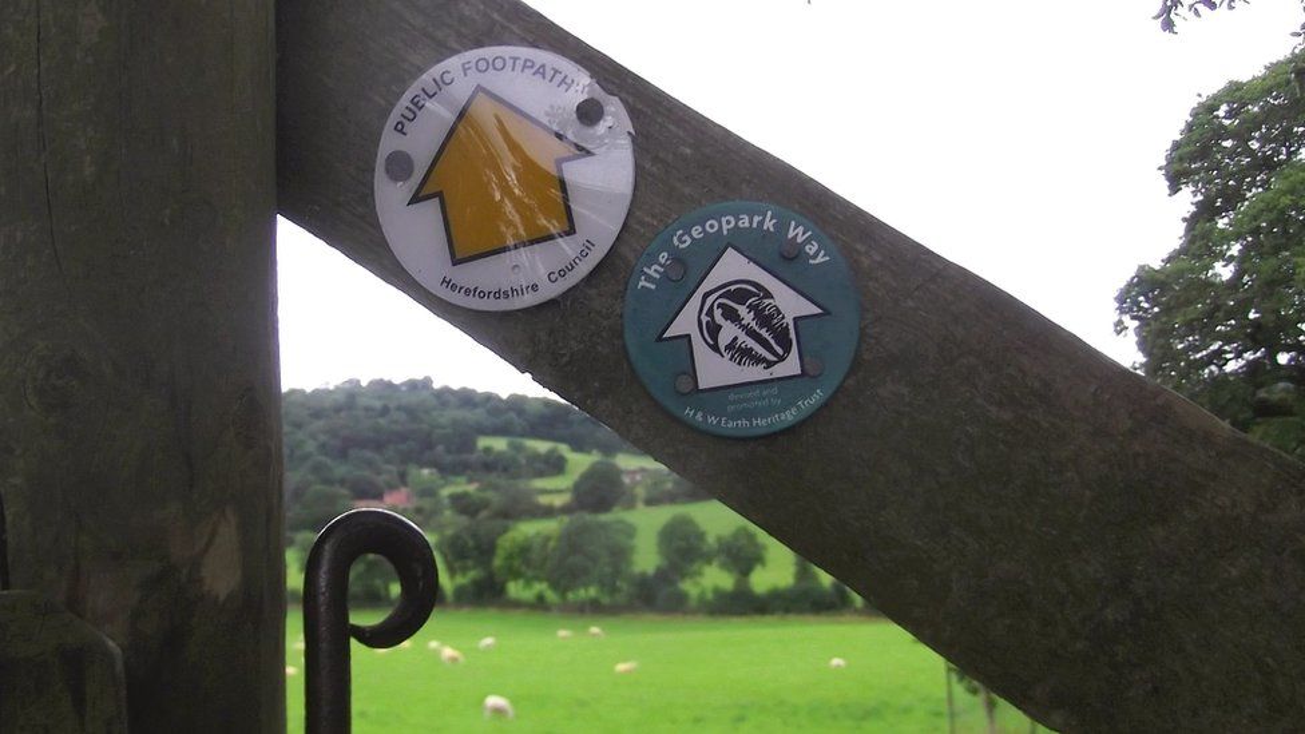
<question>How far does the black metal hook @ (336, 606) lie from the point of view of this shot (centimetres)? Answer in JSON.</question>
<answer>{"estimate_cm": 48.8}</answer>
